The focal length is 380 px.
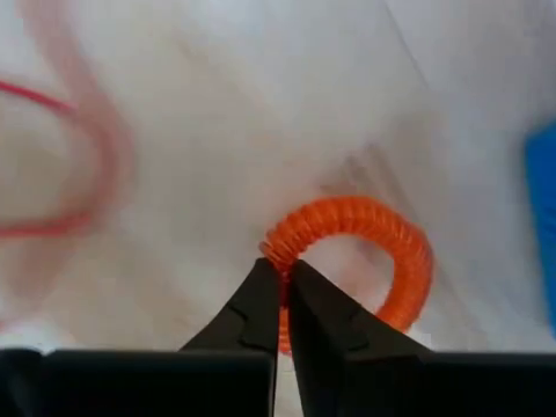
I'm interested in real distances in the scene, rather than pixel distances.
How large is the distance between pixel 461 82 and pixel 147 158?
0.095 m

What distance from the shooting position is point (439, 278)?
0.139 meters

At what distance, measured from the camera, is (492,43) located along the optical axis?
11.6cm

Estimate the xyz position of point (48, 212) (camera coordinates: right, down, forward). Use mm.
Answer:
(-63, 1, 98)

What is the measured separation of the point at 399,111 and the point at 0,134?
110mm

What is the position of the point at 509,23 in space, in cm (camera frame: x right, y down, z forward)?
(6.7, -5.4, 11.6)

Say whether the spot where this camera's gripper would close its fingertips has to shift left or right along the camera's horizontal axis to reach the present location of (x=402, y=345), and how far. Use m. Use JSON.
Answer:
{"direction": "right", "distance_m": 0.018}

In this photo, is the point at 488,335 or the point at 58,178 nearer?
the point at 58,178

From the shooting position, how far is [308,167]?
113mm

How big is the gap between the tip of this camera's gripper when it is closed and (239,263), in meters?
0.016

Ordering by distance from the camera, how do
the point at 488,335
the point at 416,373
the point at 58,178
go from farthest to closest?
the point at 488,335 > the point at 58,178 > the point at 416,373

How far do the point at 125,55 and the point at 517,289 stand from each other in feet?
0.516

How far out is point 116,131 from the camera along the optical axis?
9.6 centimetres

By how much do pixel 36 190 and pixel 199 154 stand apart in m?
0.045

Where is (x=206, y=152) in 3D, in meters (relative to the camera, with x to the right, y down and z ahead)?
(-0.020, -0.016, 0.104)

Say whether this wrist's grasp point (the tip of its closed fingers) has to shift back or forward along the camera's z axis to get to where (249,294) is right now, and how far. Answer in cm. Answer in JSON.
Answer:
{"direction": "back", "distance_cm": 3.0}

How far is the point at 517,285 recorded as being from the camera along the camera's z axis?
5.87 inches

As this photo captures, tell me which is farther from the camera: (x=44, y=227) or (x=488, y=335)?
(x=488, y=335)

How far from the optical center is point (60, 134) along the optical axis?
0.093 metres

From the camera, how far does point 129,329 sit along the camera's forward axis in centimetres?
11.5

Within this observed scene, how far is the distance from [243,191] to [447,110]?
0.067 meters

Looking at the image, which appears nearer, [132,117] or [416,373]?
[416,373]

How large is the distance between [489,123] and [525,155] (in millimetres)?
19

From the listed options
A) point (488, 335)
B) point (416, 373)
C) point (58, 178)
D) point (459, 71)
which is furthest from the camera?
point (488, 335)

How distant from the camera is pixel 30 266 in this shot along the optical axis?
0.101 metres

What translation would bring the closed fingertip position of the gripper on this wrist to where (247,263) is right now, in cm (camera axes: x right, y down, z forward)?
(-1.1, -0.2, 0.8)

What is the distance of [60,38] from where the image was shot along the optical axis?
8.7 cm
